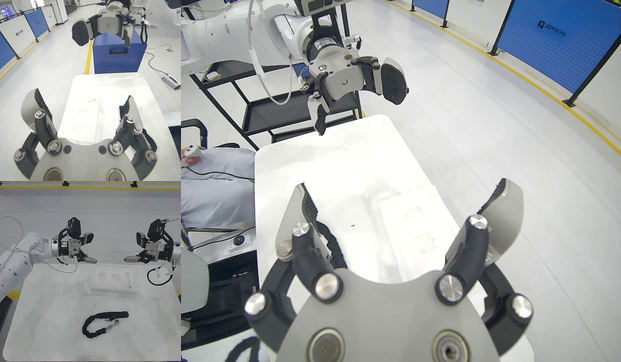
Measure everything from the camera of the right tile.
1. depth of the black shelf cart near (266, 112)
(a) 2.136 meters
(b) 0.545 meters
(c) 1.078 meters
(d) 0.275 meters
c
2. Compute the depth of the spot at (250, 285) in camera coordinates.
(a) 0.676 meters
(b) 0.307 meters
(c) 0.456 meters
a
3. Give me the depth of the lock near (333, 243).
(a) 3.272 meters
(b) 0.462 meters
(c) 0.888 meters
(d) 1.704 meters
b
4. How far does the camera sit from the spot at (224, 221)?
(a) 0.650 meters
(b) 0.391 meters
a
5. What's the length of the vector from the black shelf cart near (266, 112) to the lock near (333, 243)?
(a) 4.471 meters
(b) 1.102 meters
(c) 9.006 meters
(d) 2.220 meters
b
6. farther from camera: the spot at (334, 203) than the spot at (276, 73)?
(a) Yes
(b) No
b
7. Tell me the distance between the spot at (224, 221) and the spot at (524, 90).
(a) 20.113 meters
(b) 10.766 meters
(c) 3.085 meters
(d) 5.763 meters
c
